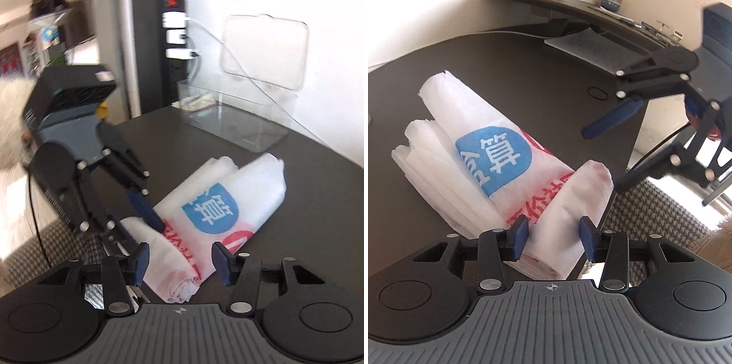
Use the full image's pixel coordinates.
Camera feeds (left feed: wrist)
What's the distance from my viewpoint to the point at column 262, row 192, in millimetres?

About 245 mm.

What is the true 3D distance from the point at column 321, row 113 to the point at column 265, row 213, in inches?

About 12.1 in.

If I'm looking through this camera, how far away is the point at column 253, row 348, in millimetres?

About 37 mm.

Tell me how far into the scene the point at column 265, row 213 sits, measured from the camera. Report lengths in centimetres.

About 24.0 cm.

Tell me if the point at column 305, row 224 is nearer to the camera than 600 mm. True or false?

True.

